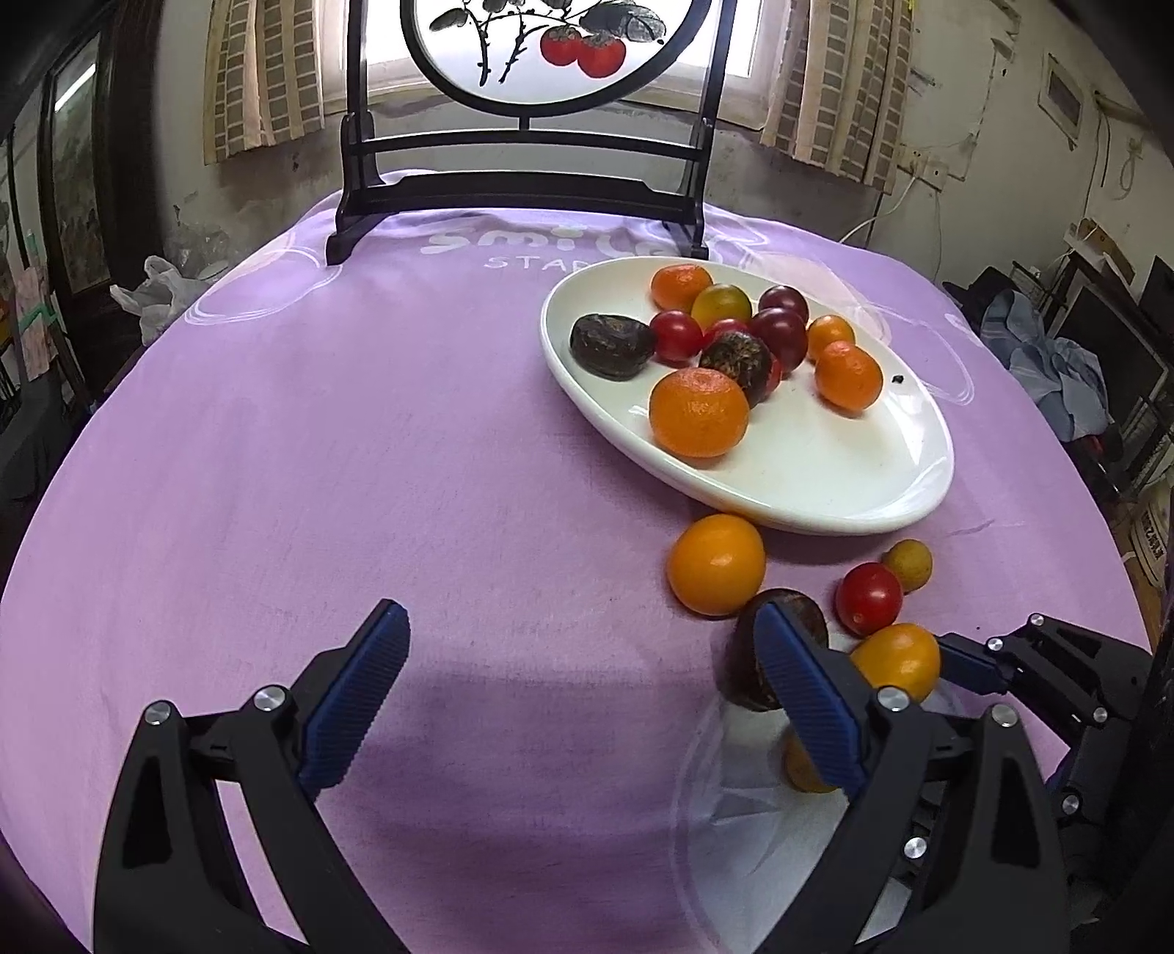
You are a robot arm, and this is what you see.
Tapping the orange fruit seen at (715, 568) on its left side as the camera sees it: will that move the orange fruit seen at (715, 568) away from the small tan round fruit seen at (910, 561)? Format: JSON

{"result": "no"}

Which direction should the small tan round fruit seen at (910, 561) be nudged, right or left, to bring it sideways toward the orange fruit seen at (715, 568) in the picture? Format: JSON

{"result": "left"}

